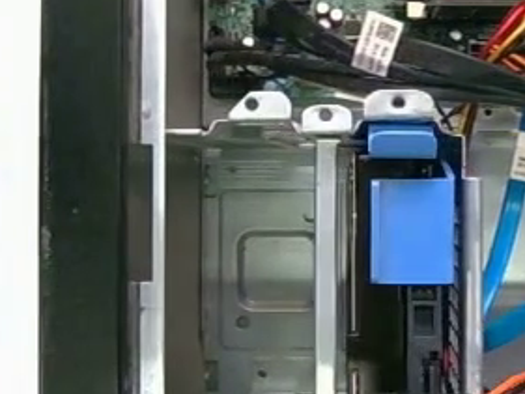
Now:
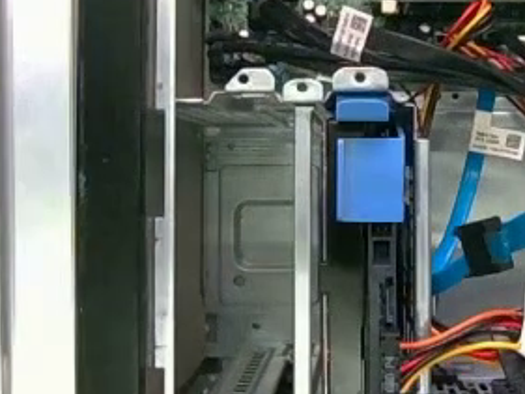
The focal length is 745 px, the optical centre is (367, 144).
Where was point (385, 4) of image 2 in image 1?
[411, 8]
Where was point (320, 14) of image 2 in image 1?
[336, 18]
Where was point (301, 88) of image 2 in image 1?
[324, 116]
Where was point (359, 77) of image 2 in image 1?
[397, 103]
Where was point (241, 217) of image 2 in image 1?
[246, 249]
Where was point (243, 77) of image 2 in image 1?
[252, 102]
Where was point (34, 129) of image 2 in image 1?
[10, 149]
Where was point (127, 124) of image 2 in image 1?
[104, 163]
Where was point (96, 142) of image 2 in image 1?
[64, 188]
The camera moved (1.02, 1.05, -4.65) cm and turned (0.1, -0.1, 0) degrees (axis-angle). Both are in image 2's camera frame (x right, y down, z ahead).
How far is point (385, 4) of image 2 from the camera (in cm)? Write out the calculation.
In image 1: (411, 8)
Lens distortion: small
With the camera's turn undone = (411, 8) rotated by (-0.1, 0.1, 0) degrees = (412, 9)
Parallax in x = 412 - 385 = 27 px
Pixels from centre = 412 - 367 = 45 px
Depth = (focal length * move right - pixels from centre * move ahead) / parallax = (745 * 1.02 - 45 * (-4.65)) / 27 = (759.9 - (-209.25)) / 27 = 969.15 / 27 = 35.9 cm
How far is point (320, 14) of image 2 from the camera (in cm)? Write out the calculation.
In image 1: (336, 18)
Lens distortion: small
With the camera's turn undone = (336, 18) rotated by (-0.1, 0.1, 0) degrees = (337, 19)
Parallax in x = 337 - 320 = 17 px
Pixels from centre = 337 - 367 = -30 px
Depth = (focal length * move right - pixels from centre * move ahead) / parallax = (745 * 1.02 - (-30) * (-4.65)) / 17 = (759.9 - 139.5) / 17 = 620.4 / 17 = 36.5 cm
